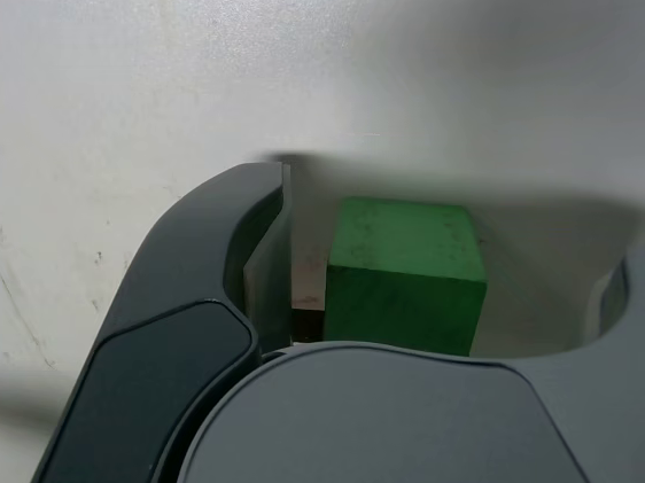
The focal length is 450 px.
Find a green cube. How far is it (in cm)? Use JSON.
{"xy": [406, 280], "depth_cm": 11.1}
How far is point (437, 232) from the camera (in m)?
0.126
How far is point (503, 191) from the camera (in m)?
0.133
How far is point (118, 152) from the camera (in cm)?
15.6
